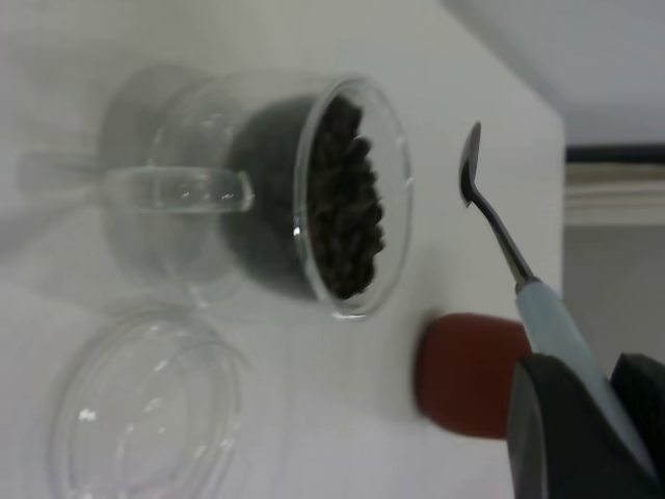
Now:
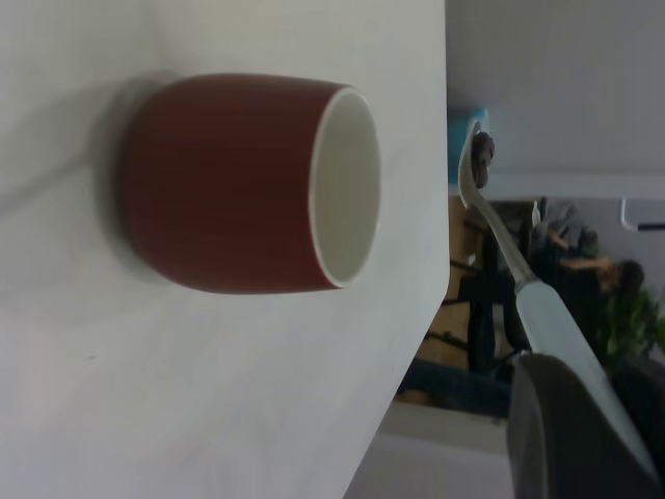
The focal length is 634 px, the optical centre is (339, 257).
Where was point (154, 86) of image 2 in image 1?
[432, 318]
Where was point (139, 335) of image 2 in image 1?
[406, 458]
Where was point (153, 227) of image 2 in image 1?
[437, 391]
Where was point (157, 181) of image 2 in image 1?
[445, 366]
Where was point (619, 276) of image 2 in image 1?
out of view
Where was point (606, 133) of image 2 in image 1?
out of view
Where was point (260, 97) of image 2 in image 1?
[504, 331]
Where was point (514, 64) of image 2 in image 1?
[605, 338]
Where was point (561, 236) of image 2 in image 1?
out of view
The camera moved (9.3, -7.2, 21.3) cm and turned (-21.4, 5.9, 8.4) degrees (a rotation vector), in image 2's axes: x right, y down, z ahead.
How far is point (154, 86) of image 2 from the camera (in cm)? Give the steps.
Same point in image 1: (432, 318)
Lens distortion: small
Corrected for the turn = (432, 318) rotated by (21.4, -5.9, -8.4) degrees = (358, 68)
Disparity in x = 358 - 154 = 204 px
Pixels from centre = 358 - 339 = 19 px
Depth = (focal length * move right - pixels from centre * move ahead) / disparity = (634 * 9.3 - 19 * 21.3) / 204 = (5896.2 - 404.7) / 204 = 5491.5 / 204 = 26.9 cm
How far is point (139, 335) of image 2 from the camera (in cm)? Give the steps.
Same point in image 1: (406, 458)
Lens distortion: small
Corrected for the turn = (406, 458) rotated by (21.4, -5.9, -8.4) degrees = (349, 208)
Disparity in x = 349 - 139 = 210 px
Pixels from centre = 349 - 339 = 10 px
Depth = (focal length * move right - pixels from centre * move ahead) / disparity = (634 * 9.3 - 10 * 21.3) / 210 = (5896.2 - 213) / 210 = 5683.2 / 210 = 27.1 cm
